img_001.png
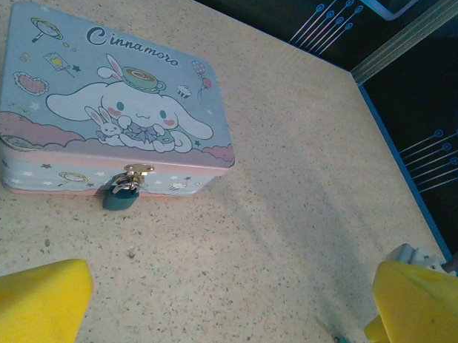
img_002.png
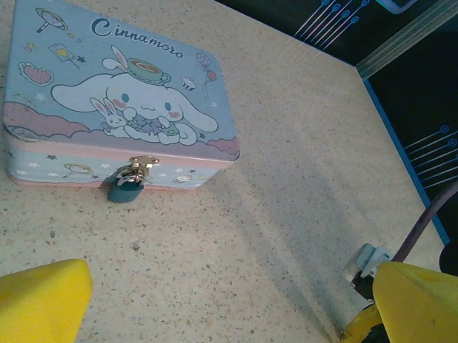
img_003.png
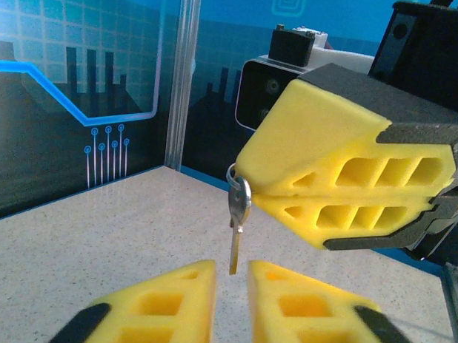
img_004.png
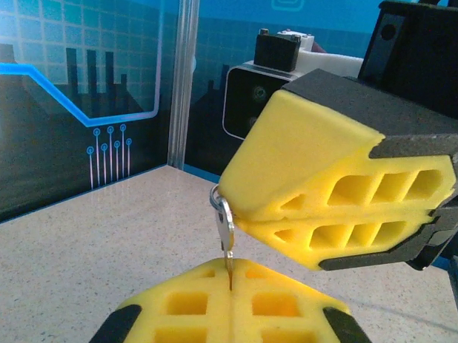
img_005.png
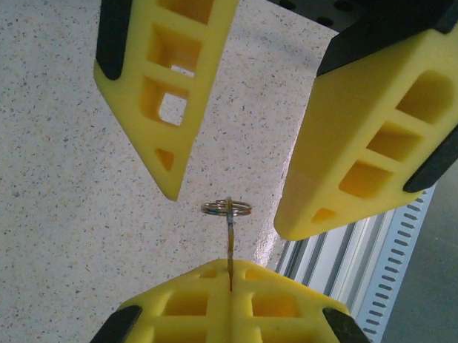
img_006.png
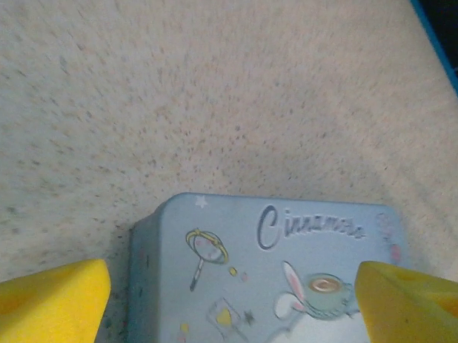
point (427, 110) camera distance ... 44.6 cm
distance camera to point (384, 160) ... 34.9 cm
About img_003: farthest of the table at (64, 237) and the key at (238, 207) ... the table
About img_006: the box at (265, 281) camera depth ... 13.8 cm
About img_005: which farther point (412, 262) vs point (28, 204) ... point (412, 262)
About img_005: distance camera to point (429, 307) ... 34.7 cm
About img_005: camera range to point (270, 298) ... 7.1 cm
